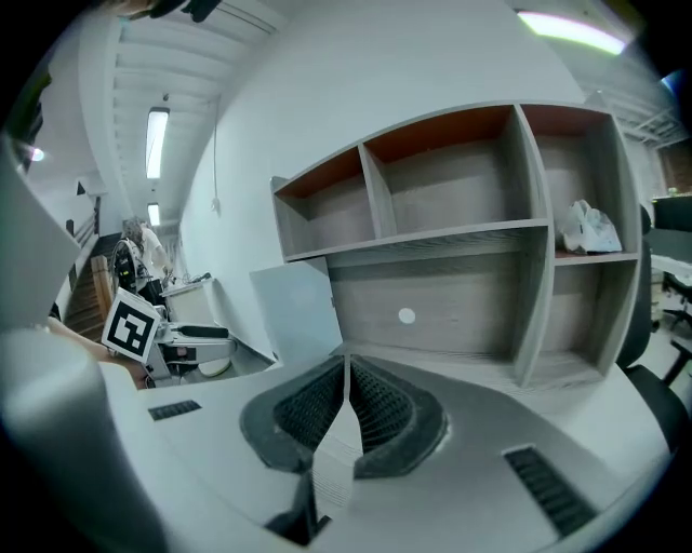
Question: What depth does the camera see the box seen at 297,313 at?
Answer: ~0.448m.

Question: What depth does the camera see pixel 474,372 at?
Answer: ~0.313m.

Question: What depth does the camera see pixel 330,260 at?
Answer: ~0.548m.

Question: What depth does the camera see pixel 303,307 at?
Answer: ~0.463m.

